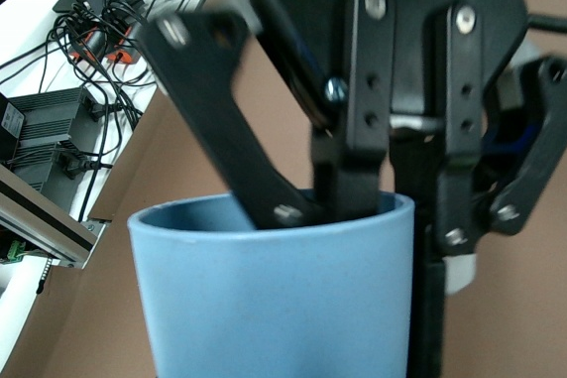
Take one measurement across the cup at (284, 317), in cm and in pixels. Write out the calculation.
Actual size ≈ 6.6 cm
Edges: (145, 317), (408, 317)
Size in the image = 408 − 145 = 263 px
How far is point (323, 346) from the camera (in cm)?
8.3
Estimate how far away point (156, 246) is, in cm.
8.1
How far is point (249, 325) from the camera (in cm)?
7.9
